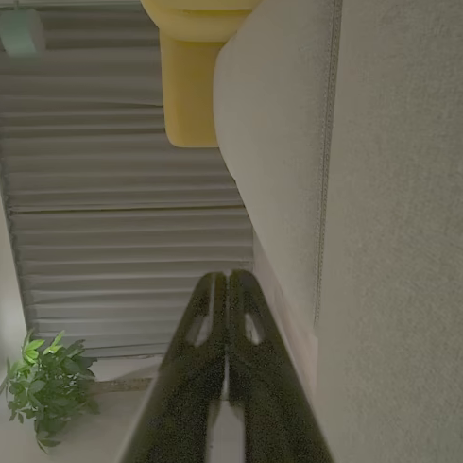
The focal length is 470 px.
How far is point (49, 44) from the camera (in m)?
3.47
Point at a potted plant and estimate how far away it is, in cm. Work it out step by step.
Pixel: (48, 386)
Edges: (48, 340), (55, 445)
Size in pixels = √((55 − 48)² + (445 − 340)²) = 105 px
Physical size ≈ 76.8 cm
Distance = focal length × physical size ÷ size in pixels = 470 × 76.8 ÷ 105 = 343.8 cm
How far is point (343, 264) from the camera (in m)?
0.35
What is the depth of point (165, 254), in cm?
409.6
